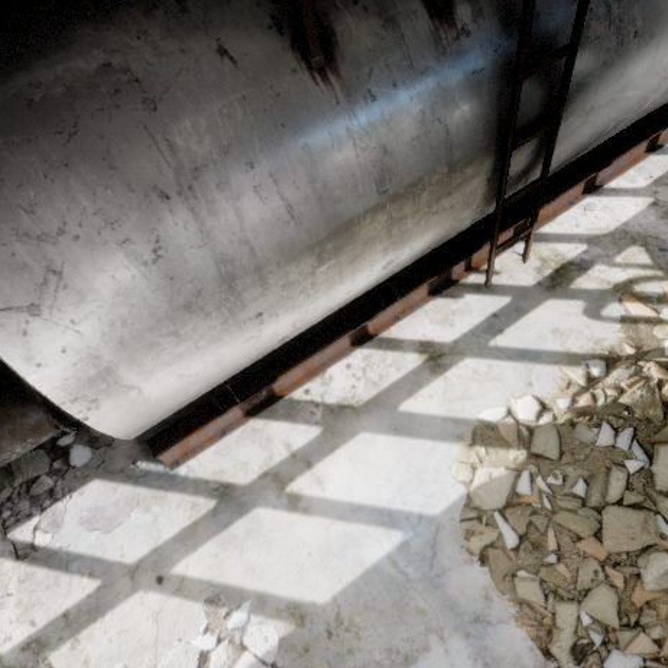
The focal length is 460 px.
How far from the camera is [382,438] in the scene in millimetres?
4786

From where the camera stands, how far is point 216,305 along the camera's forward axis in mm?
3484

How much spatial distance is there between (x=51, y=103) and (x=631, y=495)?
5.00 m

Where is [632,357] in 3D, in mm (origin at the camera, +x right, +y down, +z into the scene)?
(3146, 260, 4699)

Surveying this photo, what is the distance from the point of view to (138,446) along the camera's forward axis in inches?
208

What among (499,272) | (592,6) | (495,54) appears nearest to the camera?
(495,54)

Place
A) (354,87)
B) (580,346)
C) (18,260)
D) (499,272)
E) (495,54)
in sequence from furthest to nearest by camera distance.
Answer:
(499,272), (580,346), (495,54), (354,87), (18,260)

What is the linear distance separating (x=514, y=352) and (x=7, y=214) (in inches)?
182

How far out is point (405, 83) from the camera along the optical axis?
3.47m

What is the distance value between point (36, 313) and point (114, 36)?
1.70 m

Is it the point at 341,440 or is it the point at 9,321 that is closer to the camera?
the point at 9,321

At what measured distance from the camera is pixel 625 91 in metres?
4.72

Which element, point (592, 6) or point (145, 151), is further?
point (592, 6)

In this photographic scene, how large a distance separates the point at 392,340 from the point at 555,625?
324 cm

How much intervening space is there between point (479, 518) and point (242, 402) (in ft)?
8.68

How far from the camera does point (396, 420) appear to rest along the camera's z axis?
4885mm

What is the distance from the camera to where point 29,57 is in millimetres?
2859

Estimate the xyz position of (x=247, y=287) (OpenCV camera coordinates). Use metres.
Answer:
(-0.63, -0.34, 3.54)

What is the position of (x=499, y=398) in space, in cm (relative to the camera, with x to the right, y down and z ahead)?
(178, 70, 482)

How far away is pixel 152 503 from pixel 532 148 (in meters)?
5.19

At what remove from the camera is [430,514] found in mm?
4235

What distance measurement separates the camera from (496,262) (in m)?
5.97

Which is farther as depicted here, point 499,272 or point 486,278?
point 499,272
